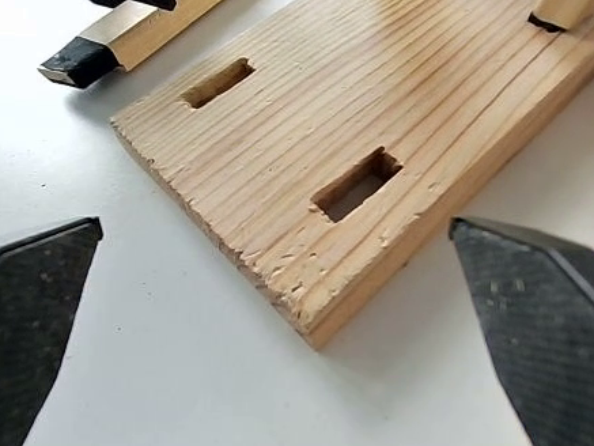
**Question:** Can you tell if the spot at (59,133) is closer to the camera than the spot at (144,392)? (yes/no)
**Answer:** no

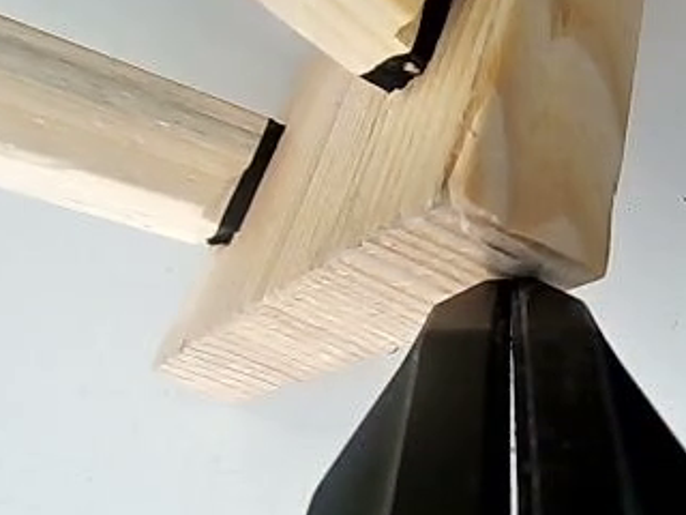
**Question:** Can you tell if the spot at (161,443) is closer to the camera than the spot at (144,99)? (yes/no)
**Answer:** no

